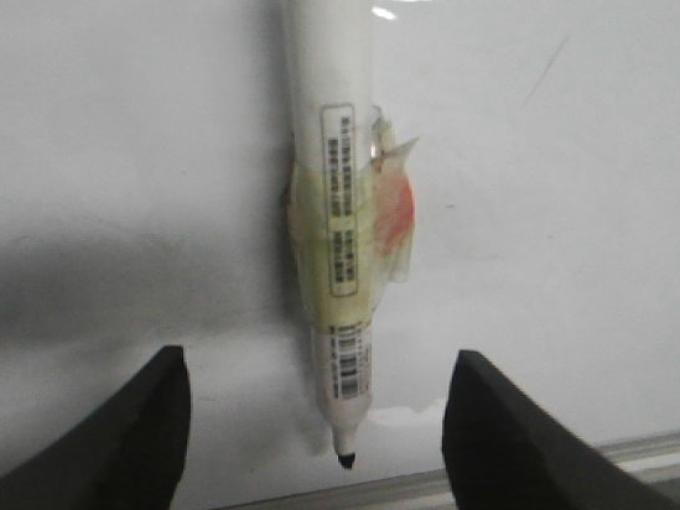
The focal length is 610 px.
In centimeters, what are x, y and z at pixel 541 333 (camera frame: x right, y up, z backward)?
(5.5, -2.1, -17.2)

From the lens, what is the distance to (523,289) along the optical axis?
0.16 metres

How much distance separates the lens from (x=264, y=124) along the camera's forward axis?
0.13 metres

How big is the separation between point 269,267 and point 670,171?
99 millimetres

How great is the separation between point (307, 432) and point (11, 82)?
0.12 m

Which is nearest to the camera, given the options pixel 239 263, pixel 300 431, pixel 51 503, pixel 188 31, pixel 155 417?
pixel 51 503

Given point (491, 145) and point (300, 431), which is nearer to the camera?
point (491, 145)

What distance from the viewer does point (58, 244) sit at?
0.14 metres

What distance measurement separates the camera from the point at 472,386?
0.330ft

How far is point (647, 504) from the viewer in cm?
7.2

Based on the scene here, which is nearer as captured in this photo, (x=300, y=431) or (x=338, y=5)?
(x=338, y=5)

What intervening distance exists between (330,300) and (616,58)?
0.08 meters

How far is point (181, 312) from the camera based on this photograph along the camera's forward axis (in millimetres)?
150

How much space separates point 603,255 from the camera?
160 millimetres

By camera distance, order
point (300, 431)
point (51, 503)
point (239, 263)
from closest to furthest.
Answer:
point (51, 503)
point (239, 263)
point (300, 431)

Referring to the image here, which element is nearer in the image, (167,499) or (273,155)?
(167,499)

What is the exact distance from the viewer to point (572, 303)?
16.8 centimetres

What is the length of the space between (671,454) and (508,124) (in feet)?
0.44

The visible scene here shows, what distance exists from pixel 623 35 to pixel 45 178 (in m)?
0.13

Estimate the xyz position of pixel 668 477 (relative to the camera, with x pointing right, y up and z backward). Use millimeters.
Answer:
(105, -71, -206)

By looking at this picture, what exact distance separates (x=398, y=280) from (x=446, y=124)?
0.04m

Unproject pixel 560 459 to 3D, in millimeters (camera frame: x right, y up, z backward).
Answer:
(28, -26, -80)

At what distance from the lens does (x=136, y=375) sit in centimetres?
9.9
